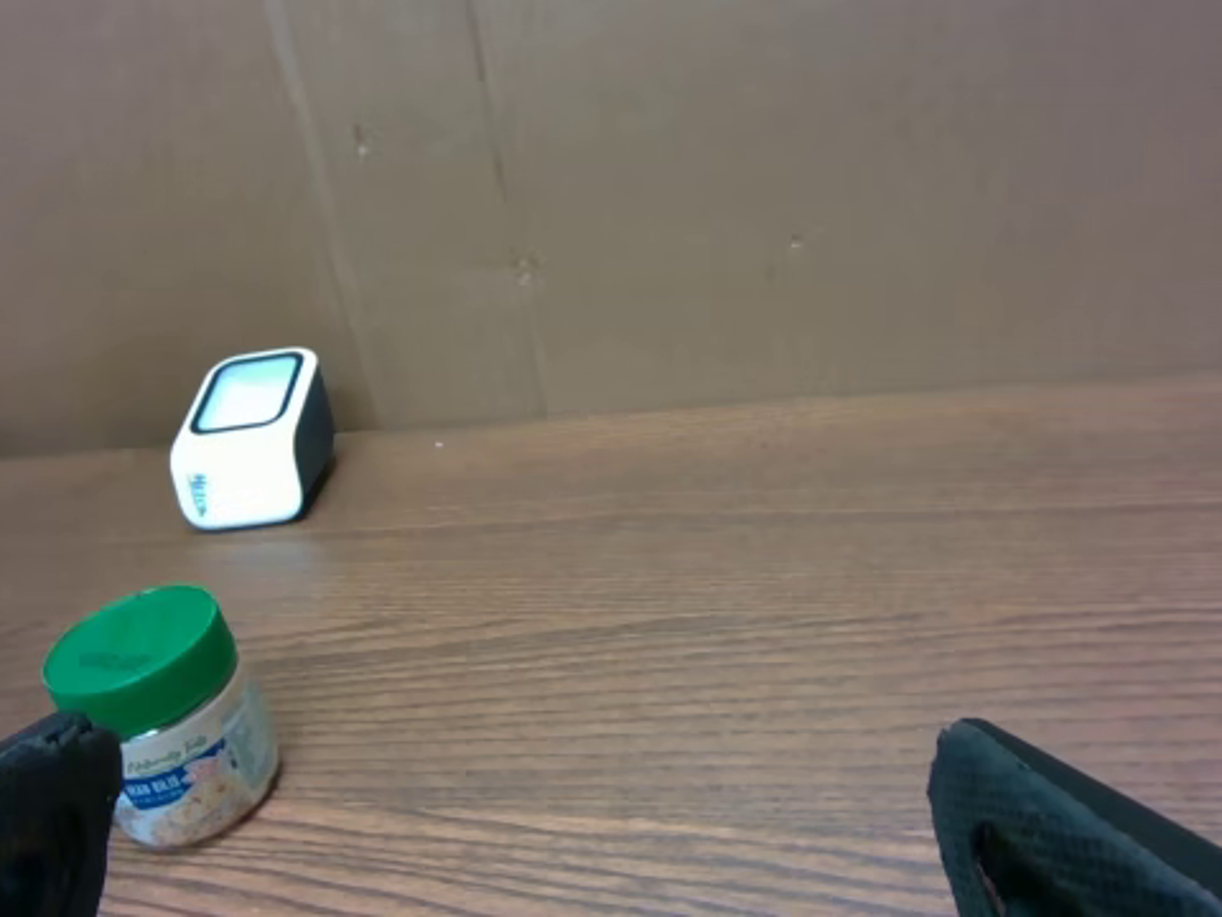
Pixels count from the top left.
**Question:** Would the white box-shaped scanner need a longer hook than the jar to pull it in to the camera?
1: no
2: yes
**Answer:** 2

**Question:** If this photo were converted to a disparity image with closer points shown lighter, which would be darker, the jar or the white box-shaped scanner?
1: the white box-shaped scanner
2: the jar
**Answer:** 1

